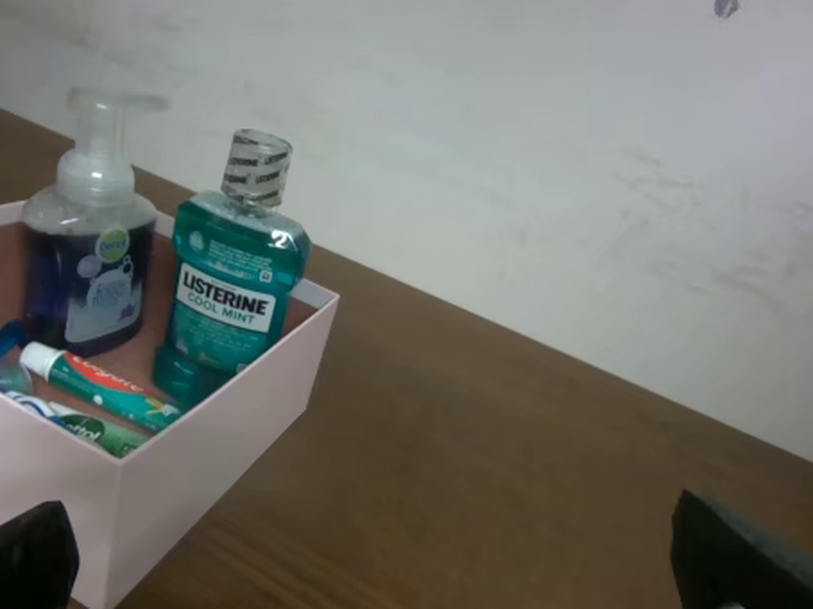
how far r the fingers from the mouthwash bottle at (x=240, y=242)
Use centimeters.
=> 23.6
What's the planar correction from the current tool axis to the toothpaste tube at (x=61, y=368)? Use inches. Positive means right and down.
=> (-6.9, 3.8)
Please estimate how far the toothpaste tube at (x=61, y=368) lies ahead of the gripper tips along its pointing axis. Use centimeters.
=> 22.8
